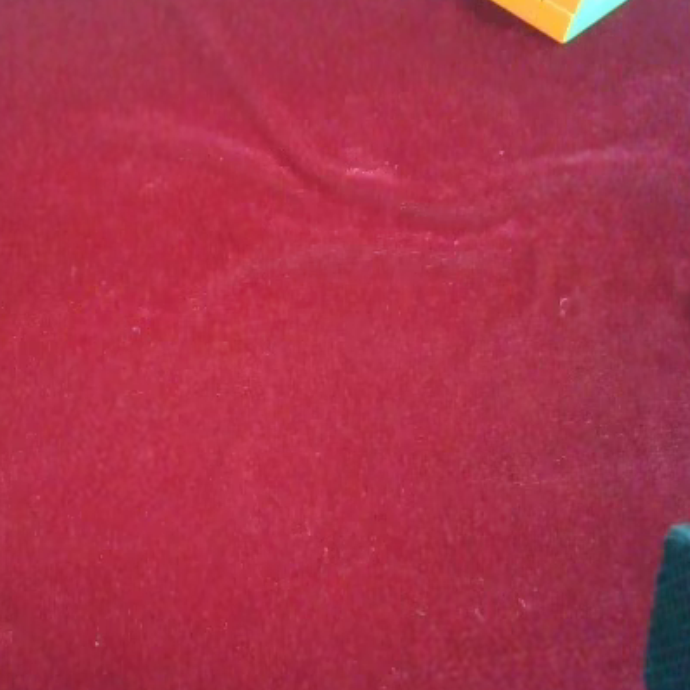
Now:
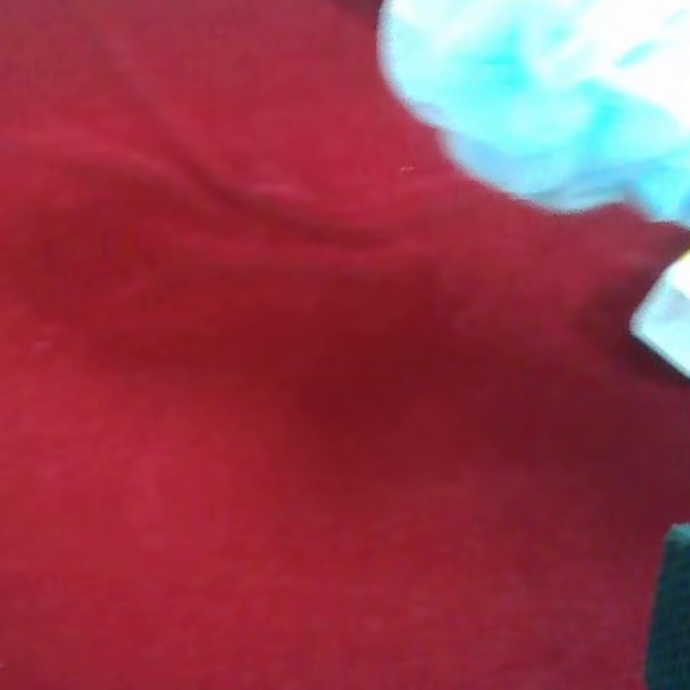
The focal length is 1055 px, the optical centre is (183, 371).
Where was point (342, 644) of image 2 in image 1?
[445, 631]
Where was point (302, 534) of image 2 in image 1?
[401, 521]
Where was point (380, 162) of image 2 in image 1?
[475, 146]
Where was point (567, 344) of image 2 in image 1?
[673, 331]
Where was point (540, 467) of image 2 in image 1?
[646, 456]
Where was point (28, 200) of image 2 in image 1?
[120, 185]
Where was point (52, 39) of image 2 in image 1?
[142, 25]
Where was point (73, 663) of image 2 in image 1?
[174, 644]
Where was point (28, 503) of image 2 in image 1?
[126, 485]
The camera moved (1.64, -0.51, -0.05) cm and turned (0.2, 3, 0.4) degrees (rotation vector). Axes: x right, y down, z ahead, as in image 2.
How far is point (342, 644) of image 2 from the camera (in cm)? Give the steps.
Same point in image 1: (445, 631)
Lens distortion: small
Corrected for the turn = (445, 631) rotated by (-0.2, -3, -0.4) degrees = (389, 630)
Shift in x = 389 − 342 = 47 px
Pixels from centre = 389 − 183 = 206 px
Depth = (focal length × move right − pixels from centre × move ahead) / shift = (1055 × 1.64 − 206 × (-0.05)) / 47 = (1730.2 − (-10.3)) / 47 = 1740.5 / 47 = 37.0 cm
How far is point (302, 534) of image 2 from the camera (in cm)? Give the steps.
Same point in image 1: (401, 521)
Lens distortion: small
Corrected for the turn = (401, 521) rotated by (-0.2, -3, -0.4) degrees = (345, 522)
Shift in x = 345 − 302 = 43 px
Pixels from centre = 345 − 183 = 162 px
Depth = (focal length × move right − pixels from centre × move ahead) / shift = (1055 × 1.64 − 162 × (-0.05)) / 43 = (1730.2 − (-8.1)) / 43 = 1738.3 / 43 = 40.4 cm
